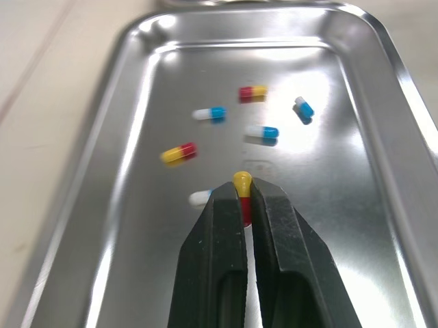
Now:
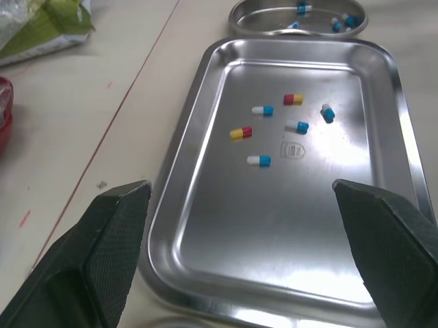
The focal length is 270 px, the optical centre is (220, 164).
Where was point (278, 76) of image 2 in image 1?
[228, 62]
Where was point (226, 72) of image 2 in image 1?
[153, 63]
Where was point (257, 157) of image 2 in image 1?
[206, 192]
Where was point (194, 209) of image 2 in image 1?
[107, 300]
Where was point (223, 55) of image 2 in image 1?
[146, 39]
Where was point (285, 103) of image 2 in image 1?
[240, 100]
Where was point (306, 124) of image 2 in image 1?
[275, 130]
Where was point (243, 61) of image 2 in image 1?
[178, 45]
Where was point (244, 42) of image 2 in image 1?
[175, 18]
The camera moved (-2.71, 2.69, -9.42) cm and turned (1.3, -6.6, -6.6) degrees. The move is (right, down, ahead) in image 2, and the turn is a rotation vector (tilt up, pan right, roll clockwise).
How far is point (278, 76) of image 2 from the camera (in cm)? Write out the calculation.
Match in image 1: (228, 62)
Lens distortion: small
Without the rotation = (228, 62) rotated by (-1.3, 6.6, 6.6) degrees = (271, 71)
Parallax in x = 271 - 278 = -7 px, too small to triangulate
Depth: about 32.0 cm
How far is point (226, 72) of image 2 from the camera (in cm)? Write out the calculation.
Match in image 1: (153, 63)
Lens distortion: small
Without the rotation = (153, 63) rotated by (-1.3, 6.6, 6.6) degrees = (197, 67)
Parallax in x = 197 - 226 = -29 px
Pixels from centre = 197 - 220 = -23 px
Depth = (focal length * move right - pixels from centre * move ahead) / parallax = (270 * (-2.71) - (-23) * (-9.42)) / (-29) = (-731.7 - 216.66) / (-29) = -948.36 / (-29) = 32.7 cm
